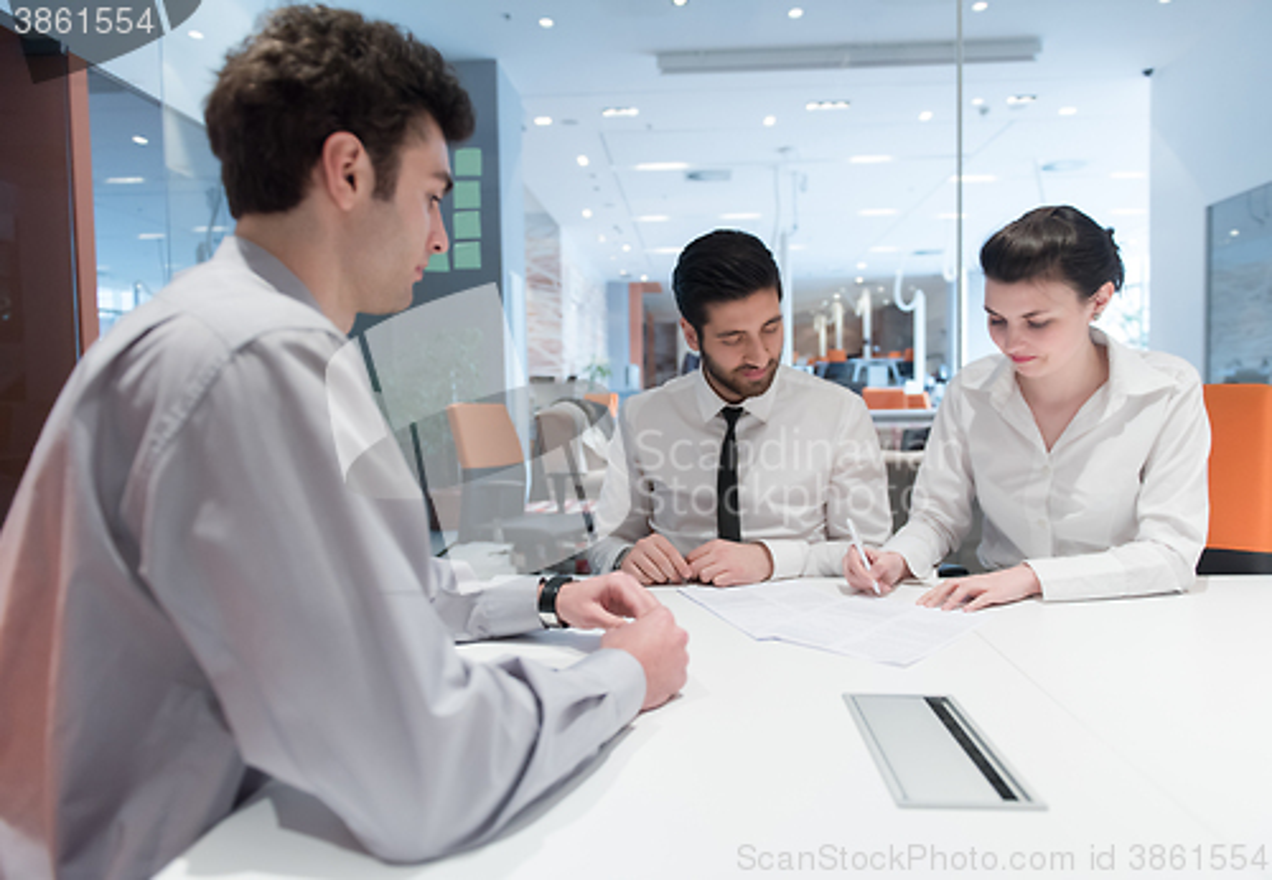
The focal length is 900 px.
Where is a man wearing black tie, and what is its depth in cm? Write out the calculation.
Position in the image: (739, 446)
Edges: (736, 583), (741, 232)
Span in pixels = √((741 − 736)² + (583 − 232)²) = 351 px
Physical span ≈ 62.9 cm
Depth = focal length × physical span / span in pixels = 900 × 62.9 / 351 = 161.3 cm
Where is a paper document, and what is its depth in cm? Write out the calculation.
Position in the image: (835, 619)
Edges: (680, 591), (973, 629)
Span in pixels = √((973 − 680)² + (629 − 591)²) = 295 px
Physical span ≈ 35.6 cm
Depth = focal length × physical span / span in pixels = 900 × 35.6 / 295 = 108.6 cm
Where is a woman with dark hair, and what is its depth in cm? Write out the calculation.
Position in the image: (1059, 441)
Edges: (1039, 593), (1085, 217)
Span in pixels = √((1085 − 1039)² + (593 − 217)²) = 379 px
Physical span ≈ 59.0 cm
Depth = focal length × physical span / span in pixels = 900 × 59.0 / 379 = 140.1 cm
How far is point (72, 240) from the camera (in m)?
2.299
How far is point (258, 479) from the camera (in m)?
0.617
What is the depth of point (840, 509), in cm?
158.9
